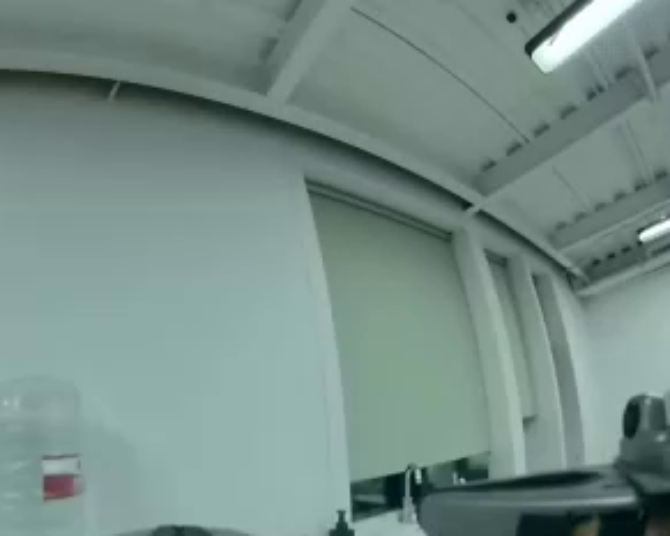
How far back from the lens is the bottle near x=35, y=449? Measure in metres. roughly 0.45 meters
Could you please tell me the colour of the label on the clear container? Red and white.
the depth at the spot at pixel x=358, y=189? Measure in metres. roughly 2.32 meters
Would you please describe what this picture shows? A tilted, wide-angle view of a room with pale walls, windows with their blinds mostly lowered, a beamed ceiling with lit strip lights, a large clear bottle, a faucet and part of a dark gripper-like device.
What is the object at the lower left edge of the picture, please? It is a large clear plastic water bottle.
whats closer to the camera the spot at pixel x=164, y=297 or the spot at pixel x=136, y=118 the spot at pixel x=164, y=297
